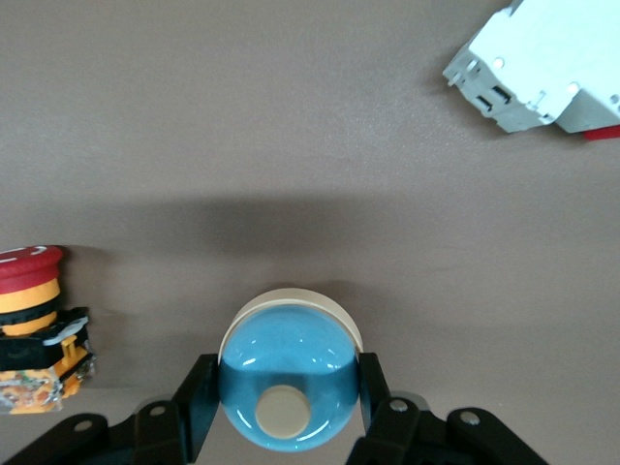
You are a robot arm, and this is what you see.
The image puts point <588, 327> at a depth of 7 inches.
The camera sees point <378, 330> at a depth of 8 inches.
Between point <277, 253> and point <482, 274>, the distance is 4 inches.
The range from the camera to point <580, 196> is 7 inches.
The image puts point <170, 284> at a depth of 8 inches.
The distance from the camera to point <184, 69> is 7 inches.
